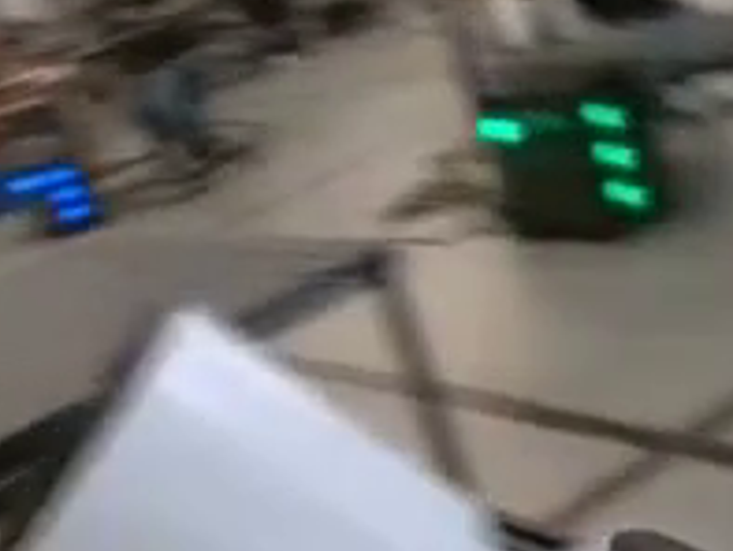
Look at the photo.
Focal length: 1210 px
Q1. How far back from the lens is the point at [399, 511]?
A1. It's roughly 27.3 cm from the lens.

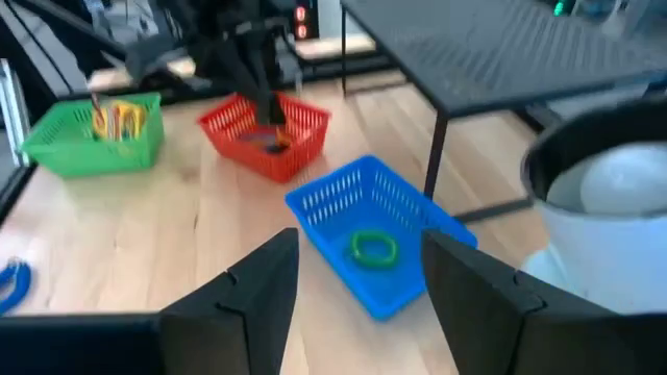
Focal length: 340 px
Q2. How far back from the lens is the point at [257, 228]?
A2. It's roughly 38.4 cm from the lens.

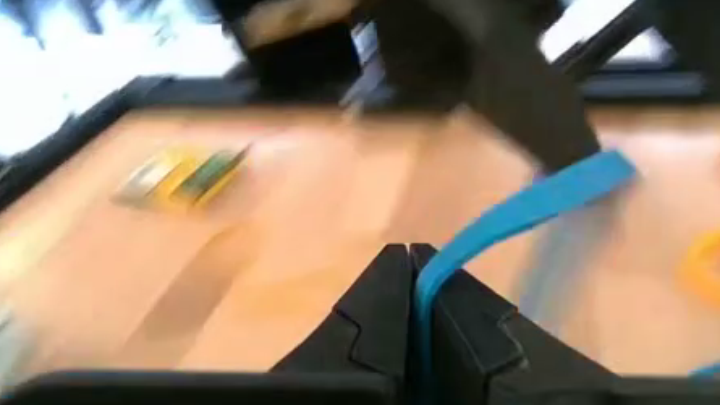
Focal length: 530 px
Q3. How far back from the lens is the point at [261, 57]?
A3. It's roughly 15.6 cm from the lens.

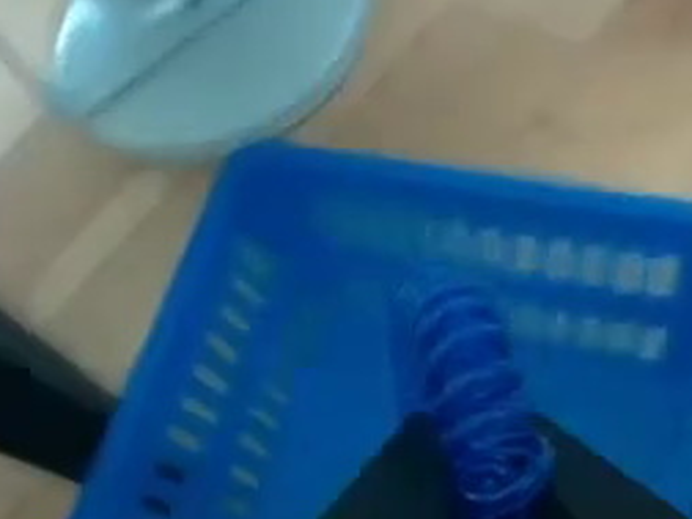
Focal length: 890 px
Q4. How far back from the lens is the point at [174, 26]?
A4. It's roughly 28.0 cm from the lens.

